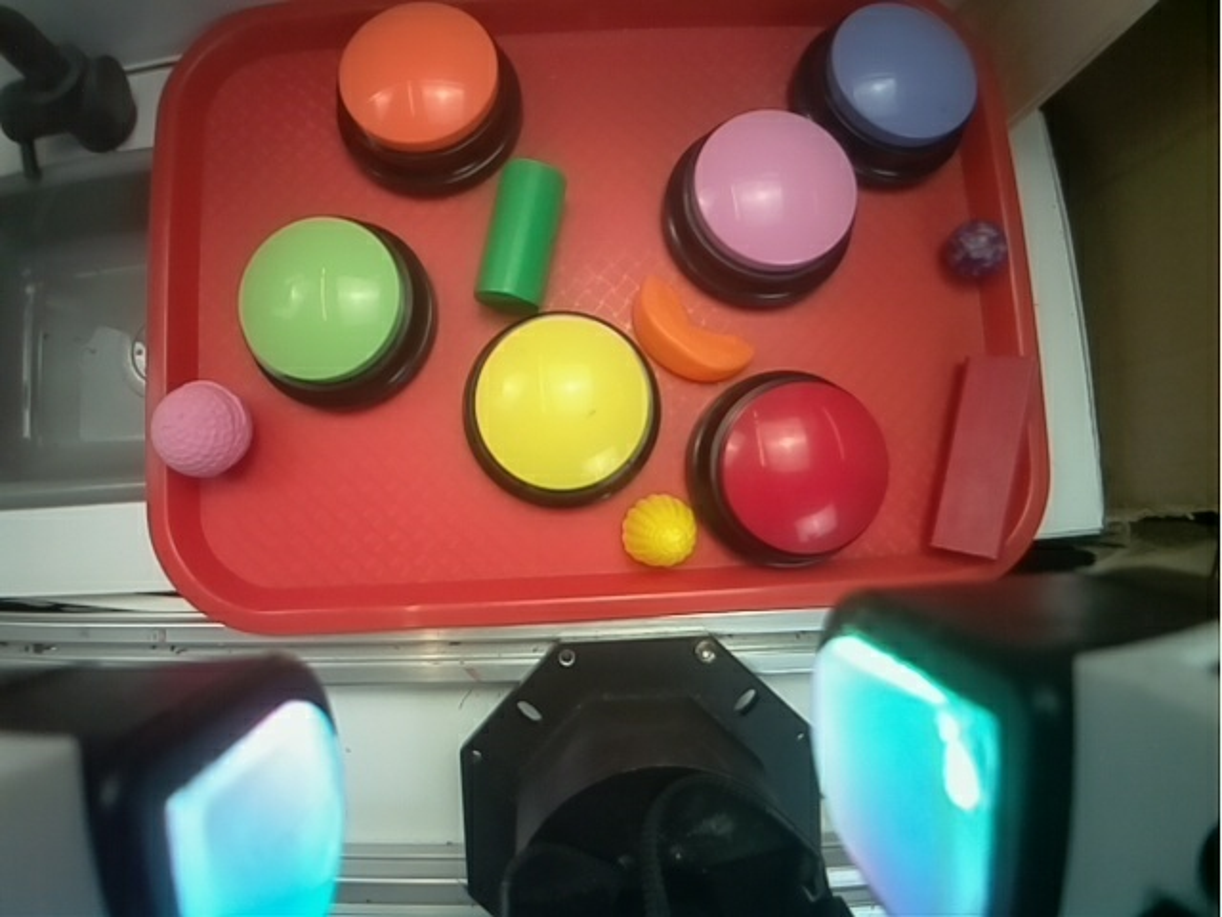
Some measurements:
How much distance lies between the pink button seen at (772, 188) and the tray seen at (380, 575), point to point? The distance is about 23.9 centimetres.
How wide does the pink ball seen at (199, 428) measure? Probably around 4.3 centimetres.
